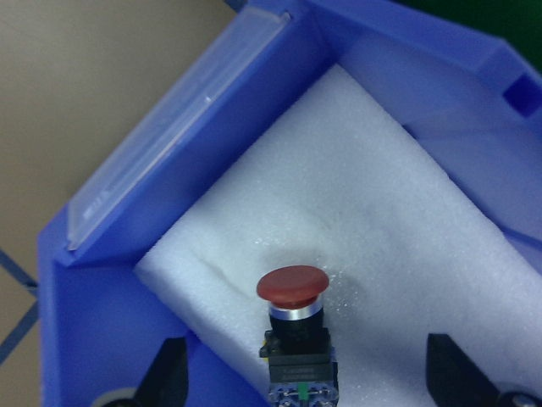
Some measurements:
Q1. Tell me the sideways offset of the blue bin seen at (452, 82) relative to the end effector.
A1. right: 3.8 cm

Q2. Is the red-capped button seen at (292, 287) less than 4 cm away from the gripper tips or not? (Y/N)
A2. Y

